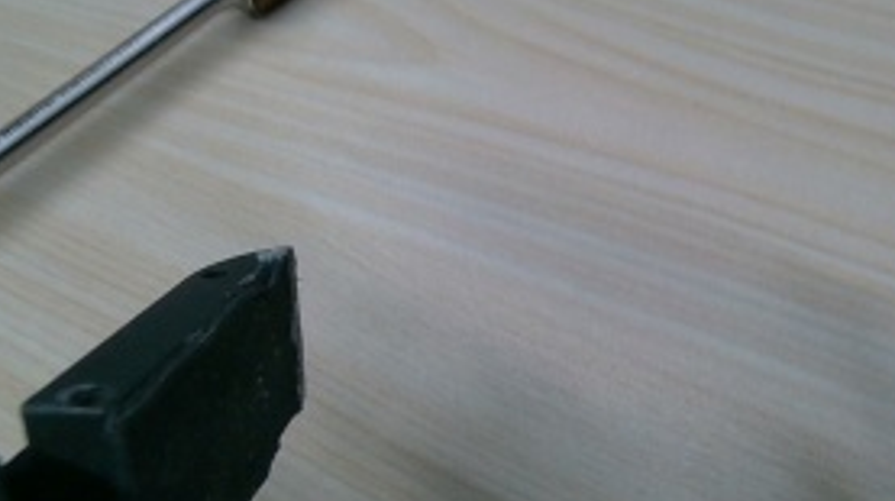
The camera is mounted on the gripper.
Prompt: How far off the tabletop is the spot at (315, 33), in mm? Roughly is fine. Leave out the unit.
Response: 0

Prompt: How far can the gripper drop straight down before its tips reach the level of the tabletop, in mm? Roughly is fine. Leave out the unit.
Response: 19

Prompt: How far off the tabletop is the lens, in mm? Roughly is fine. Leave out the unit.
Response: 117

